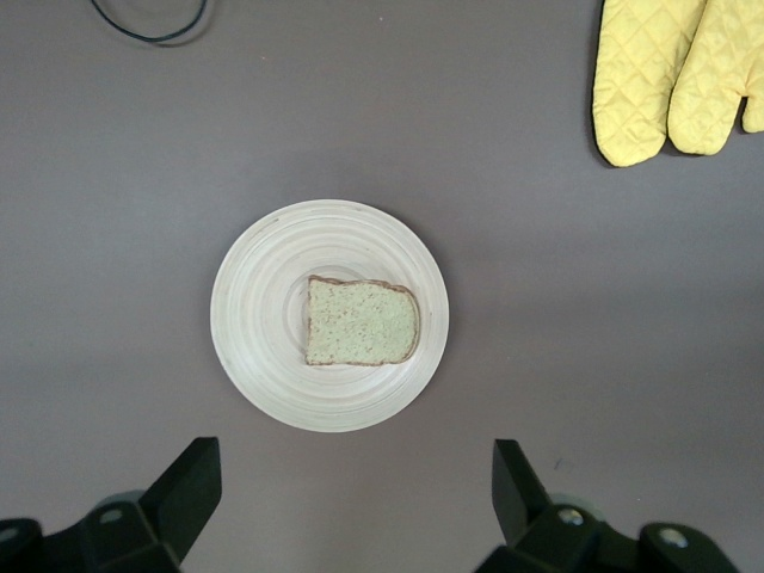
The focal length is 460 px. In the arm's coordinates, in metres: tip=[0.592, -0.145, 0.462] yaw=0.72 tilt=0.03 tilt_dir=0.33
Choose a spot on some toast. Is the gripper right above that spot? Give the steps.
Toast: pixel (359, 324)
Going straight down, the gripper lands at: (369, 307)
Error right in the picture ≈ -0.013 m
Error up in the picture ≈ -0.022 m
Picture right, in the arm's axes = (cos(yaw), sin(yaw)) = (cos(0.72), sin(0.72)) = (0.752, 0.659)
Picture up, in the arm's axes = (-sin(yaw), cos(yaw)) = (-0.659, 0.752)
Move = error right × picture right + error up × picture up = -0.013 × (0.752, 0.659) + (-0.022) × (-0.659, 0.752) = (0.005, -0.025) m
Target = tip + move = (0.592, -0.145) + (0.005, -0.025) = (0.597, -0.170) m
Length of the move = √(0.005² + (-0.025)²) = 0.025 m
Lined up (within 0.02 m)? 0.025 ≥ 0.02, so no
